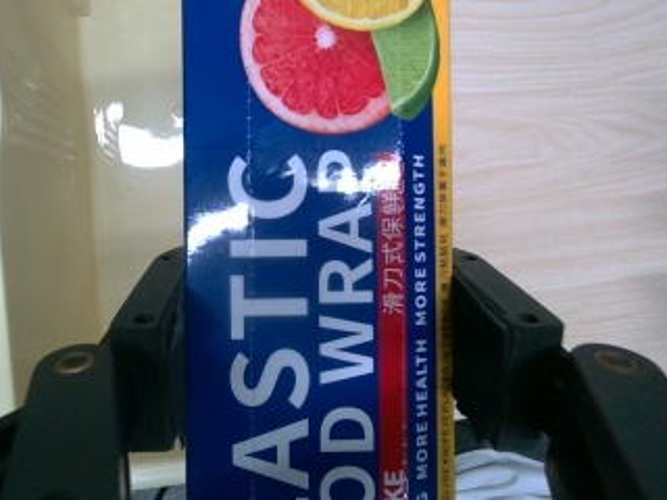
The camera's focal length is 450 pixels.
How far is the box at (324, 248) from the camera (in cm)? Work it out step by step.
Physical size ≈ 4.9 cm
Edge pixels: (189, 250), (451, 248)
Size in pixels = √((451 - 189)² + (250 - 248)²) = 262 px
Depth = focal length · physical size / size in pixels = 450 · 4.9 / 262 = 8.4 cm
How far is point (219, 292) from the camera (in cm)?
8.2
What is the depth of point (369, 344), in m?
0.082
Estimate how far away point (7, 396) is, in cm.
20.2
